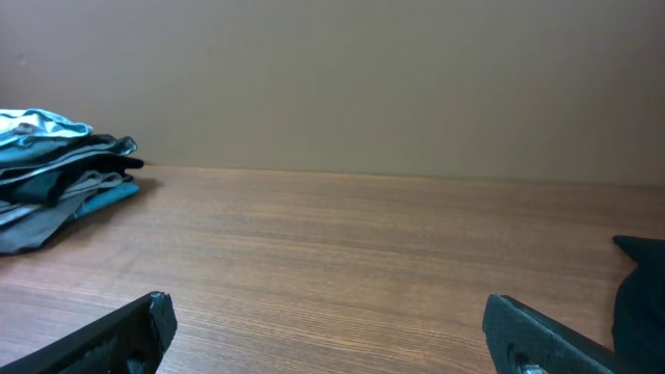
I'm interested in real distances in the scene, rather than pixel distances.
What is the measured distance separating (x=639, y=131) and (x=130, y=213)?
2.621 feet

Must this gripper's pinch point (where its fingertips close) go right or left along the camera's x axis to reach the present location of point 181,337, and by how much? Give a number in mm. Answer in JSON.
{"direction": "left", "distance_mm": 141}

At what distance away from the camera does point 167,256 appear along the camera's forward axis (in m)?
0.439

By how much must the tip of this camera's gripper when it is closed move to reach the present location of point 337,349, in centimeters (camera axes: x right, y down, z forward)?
(0.7, 11.1, 20.3)

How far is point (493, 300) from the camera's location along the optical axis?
93mm

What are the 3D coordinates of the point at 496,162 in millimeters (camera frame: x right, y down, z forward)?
(282, -39, 568)

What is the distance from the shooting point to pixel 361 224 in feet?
1.571

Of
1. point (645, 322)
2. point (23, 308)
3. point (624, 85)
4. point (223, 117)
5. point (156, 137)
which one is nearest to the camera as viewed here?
point (645, 322)

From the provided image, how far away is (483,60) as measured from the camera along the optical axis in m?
0.505

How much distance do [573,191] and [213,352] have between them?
556mm

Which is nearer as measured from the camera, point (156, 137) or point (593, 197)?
point (593, 197)

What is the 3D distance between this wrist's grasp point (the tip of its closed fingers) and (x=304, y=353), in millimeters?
233

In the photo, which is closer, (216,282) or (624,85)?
(216,282)

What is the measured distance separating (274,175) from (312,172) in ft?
0.239

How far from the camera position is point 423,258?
404mm

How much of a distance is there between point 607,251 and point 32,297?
668 mm

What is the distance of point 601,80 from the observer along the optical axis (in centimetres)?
47.9

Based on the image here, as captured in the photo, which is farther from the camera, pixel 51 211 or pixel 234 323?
pixel 51 211

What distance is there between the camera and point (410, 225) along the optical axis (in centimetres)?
46.8

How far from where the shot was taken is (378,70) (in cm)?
54.7

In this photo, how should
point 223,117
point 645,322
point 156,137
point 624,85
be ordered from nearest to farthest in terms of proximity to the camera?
point 645,322 → point 624,85 → point 223,117 → point 156,137

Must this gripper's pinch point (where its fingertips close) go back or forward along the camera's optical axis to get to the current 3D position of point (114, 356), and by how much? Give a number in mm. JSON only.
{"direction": "back", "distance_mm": 24}

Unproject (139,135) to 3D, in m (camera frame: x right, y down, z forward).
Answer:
(-0.411, -0.109, 0.727)

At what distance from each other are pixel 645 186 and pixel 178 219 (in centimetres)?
73.5

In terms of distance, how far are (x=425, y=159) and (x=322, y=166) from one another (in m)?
0.191

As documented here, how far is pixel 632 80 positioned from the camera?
470 millimetres

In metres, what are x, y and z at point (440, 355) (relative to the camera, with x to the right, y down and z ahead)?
(0.095, 0.146, 0.287)
